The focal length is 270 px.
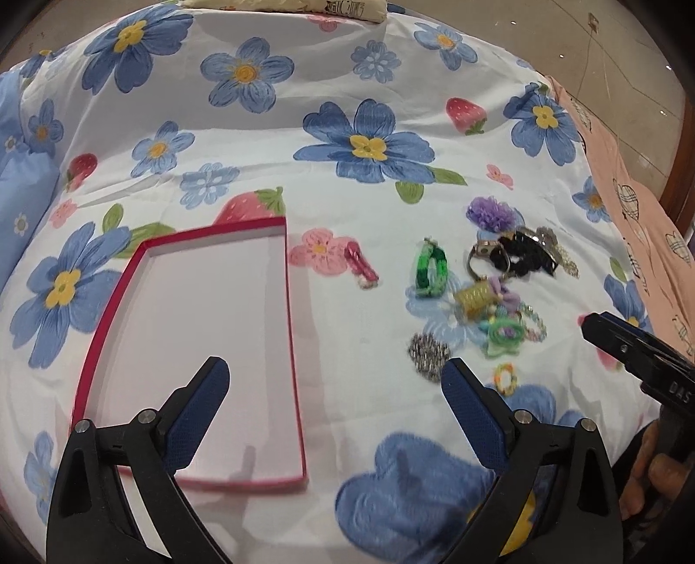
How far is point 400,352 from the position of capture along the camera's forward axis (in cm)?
22.8

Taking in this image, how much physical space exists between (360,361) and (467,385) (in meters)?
0.138

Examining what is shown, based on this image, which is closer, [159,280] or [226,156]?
[159,280]

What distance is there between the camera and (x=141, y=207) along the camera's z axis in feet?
1.195

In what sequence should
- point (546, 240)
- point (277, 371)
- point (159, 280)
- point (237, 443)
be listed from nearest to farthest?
point (237, 443) < point (277, 371) < point (159, 280) < point (546, 240)

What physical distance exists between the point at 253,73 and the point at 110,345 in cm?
51.5

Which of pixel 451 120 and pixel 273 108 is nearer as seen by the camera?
pixel 273 108

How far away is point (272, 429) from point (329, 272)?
0.174m

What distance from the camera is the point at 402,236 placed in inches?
13.13

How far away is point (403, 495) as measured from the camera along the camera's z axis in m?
0.136

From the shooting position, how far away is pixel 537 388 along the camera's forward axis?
0.581 ft

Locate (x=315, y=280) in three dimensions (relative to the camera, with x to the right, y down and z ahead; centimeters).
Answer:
(-2.1, -0.5, 28.4)

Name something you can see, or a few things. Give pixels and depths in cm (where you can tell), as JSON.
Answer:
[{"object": "watch", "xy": [484, 252], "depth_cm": 31.2}, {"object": "pink clip", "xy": [361, 265], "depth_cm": 29.8}, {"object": "shallow red-rimmed box", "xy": [278, 304], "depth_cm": 26.1}, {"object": "flowered bedspread", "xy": [348, 87], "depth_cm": 45.1}, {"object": "green bracelet", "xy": [430, 271]}]

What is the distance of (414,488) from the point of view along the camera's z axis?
0.139m

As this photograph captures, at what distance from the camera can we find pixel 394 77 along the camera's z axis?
45.0 centimetres

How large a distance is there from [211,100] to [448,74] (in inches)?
20.99

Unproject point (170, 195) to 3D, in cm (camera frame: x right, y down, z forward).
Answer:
(-29.1, -15.9, 38.9)

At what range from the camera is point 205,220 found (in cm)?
36.5
